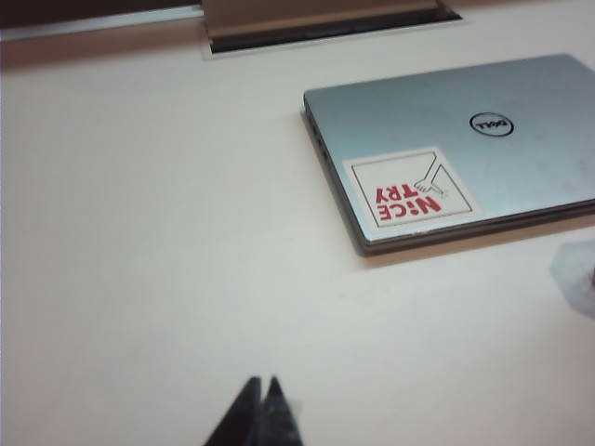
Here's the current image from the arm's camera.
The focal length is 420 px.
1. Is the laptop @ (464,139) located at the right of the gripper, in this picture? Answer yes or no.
yes
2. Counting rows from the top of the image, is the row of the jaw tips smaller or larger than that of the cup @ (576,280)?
larger
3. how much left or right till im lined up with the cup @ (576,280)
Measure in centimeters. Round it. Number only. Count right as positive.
+20
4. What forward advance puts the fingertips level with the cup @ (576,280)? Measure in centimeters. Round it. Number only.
18
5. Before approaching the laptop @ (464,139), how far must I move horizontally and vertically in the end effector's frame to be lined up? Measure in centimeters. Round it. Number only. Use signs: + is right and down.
[+15, +4]
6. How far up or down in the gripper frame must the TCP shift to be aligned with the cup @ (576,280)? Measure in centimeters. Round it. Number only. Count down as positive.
+10
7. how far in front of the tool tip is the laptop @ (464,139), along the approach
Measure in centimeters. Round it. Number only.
32
